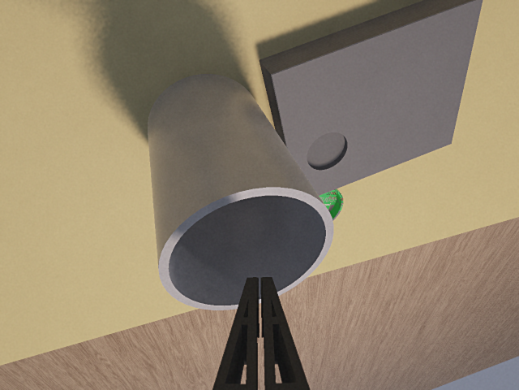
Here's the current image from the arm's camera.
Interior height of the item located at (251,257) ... 12.3 cm
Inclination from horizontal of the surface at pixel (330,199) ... 0°
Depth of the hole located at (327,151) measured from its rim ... 0.5 cm
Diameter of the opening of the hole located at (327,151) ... 3.6 cm
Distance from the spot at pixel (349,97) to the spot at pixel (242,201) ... 11.0 cm
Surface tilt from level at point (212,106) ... 90°
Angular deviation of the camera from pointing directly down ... 44°
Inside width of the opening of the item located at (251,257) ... 7.9 cm
